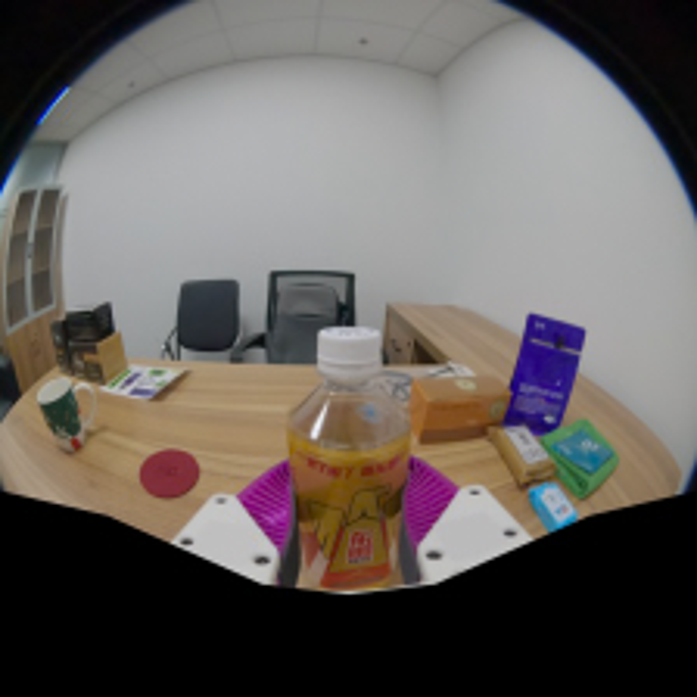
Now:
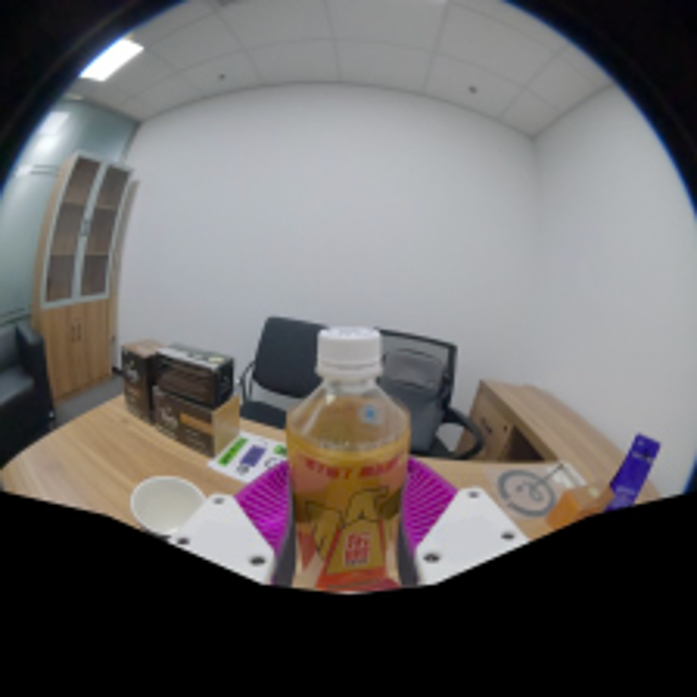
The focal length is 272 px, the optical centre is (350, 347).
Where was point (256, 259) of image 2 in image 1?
[168, 234]
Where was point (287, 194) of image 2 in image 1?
[189, 169]
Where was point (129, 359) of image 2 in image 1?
[55, 327]
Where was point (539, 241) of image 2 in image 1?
[445, 166]
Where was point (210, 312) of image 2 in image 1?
[137, 293]
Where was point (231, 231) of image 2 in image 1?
[146, 215]
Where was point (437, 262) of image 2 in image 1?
[333, 201]
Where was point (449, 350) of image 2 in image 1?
[348, 278]
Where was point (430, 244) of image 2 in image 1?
[325, 185]
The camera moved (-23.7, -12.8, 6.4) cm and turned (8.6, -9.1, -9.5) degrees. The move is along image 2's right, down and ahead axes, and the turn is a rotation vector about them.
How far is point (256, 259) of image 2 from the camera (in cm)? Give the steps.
Match in image 1: (168, 234)
Lens distortion: too large to triangulate
Depth: about 149.9 cm
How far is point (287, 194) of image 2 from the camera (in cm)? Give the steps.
Match in image 1: (189, 169)
Lens distortion: too large to triangulate
Depth: about 140.7 cm
